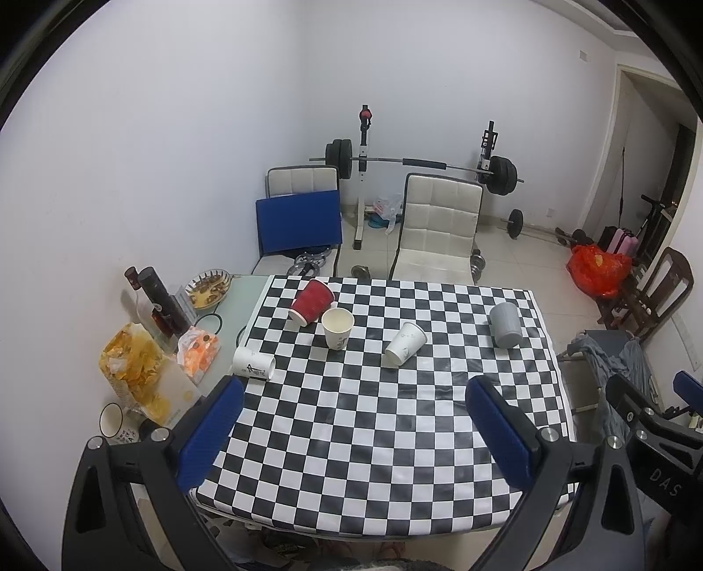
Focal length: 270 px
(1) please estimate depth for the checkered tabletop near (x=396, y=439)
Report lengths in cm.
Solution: 51 centimeters.
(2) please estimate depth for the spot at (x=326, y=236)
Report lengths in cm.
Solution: 143 centimeters.
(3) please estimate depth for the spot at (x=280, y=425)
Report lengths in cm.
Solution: 53 centimeters.
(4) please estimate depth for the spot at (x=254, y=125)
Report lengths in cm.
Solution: 109 centimeters.
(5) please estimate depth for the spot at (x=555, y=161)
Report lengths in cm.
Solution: 185 centimeters.
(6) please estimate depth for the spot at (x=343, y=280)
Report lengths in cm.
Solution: 84 centimeters.
